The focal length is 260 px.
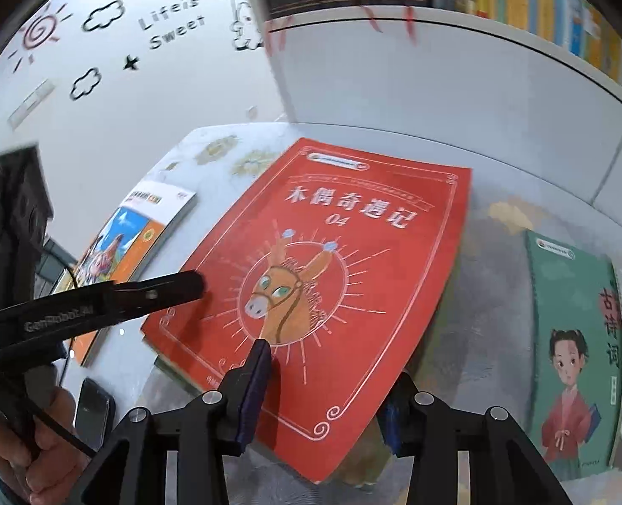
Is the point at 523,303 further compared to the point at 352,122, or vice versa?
the point at 352,122

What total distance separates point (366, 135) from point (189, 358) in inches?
12.66

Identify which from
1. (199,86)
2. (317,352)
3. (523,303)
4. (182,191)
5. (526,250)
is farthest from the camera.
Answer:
(199,86)

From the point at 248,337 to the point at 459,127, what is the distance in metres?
0.314

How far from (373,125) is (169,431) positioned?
0.370 meters

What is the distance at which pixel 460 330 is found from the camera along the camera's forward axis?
0.148 m

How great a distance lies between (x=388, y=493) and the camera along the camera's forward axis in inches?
3.80

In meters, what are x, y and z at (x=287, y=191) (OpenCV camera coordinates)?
(-0.019, -0.049, 0.202)

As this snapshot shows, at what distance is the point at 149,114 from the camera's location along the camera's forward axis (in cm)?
101.9

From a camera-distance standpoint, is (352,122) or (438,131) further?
(352,122)

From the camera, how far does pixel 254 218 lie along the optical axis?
0.191 metres

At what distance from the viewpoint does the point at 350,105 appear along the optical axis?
31.0 cm

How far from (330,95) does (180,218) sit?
25.7 cm

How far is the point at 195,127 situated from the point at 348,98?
4.436ft

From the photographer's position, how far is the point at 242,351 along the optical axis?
0.130 metres

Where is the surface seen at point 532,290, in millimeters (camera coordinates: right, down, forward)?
(175, 24, 149)

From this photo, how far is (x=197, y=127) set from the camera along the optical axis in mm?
1315

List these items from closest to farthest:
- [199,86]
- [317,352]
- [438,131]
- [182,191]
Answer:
[317,352], [438,131], [182,191], [199,86]

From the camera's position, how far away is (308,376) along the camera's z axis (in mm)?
109

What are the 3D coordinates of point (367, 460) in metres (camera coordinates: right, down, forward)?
(0.033, 0.119, 0.113)

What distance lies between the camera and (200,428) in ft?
0.181

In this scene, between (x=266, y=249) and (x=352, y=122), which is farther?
(x=352, y=122)

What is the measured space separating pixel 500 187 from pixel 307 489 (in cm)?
31.9
